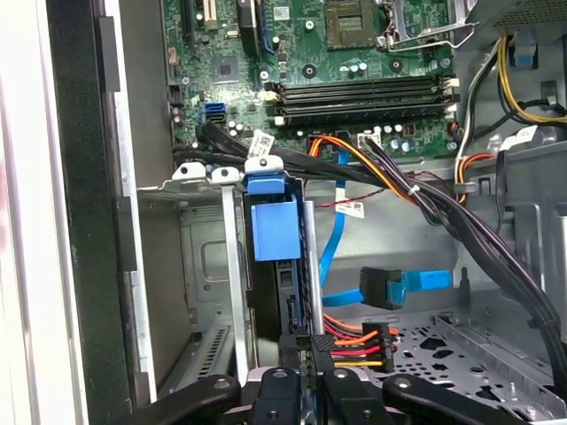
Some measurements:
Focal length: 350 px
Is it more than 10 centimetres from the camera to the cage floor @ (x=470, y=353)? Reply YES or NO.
YES
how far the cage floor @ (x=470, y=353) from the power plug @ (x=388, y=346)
11.5 centimetres
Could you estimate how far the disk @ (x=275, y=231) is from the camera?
16.1 centimetres
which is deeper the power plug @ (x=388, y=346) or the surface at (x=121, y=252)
the power plug @ (x=388, y=346)
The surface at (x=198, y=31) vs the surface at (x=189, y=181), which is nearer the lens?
the surface at (x=189, y=181)
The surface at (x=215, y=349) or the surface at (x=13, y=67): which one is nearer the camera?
the surface at (x=215, y=349)
